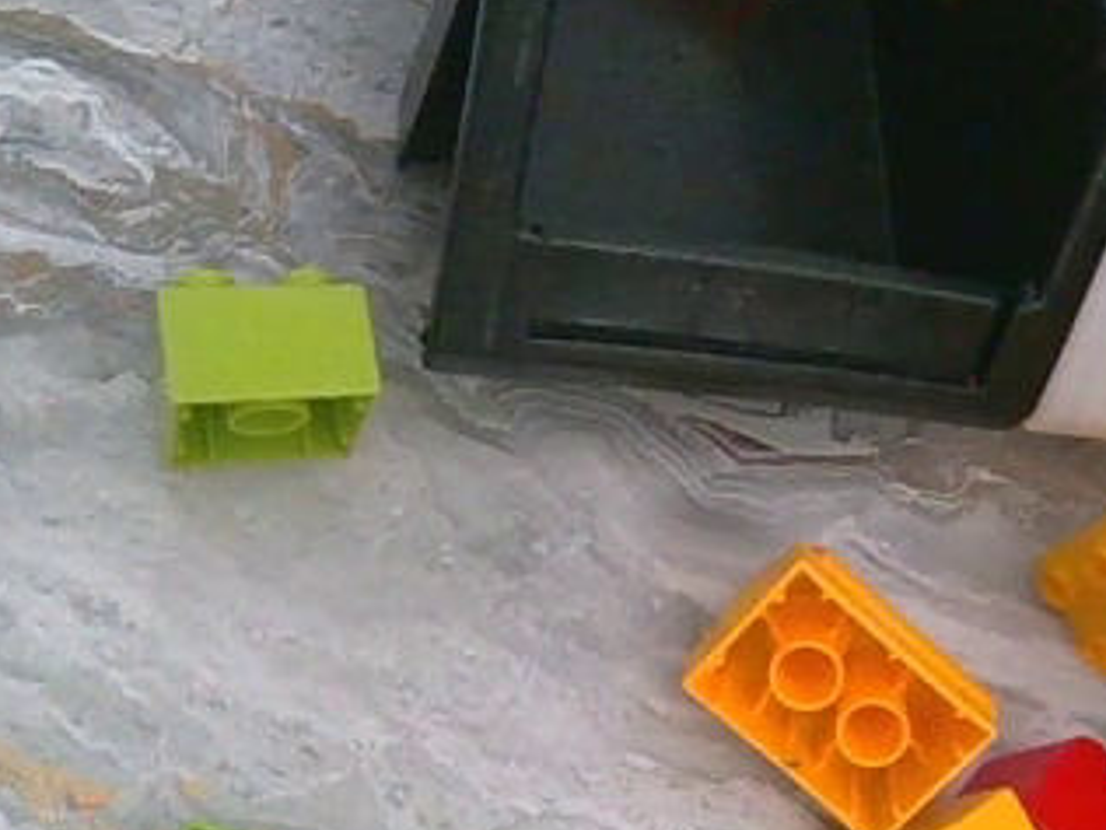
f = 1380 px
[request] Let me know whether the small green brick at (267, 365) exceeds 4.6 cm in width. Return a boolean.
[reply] false
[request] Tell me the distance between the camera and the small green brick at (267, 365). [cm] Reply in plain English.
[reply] The z-distance from the camera to the small green brick at (267, 365) is 21.2 cm.
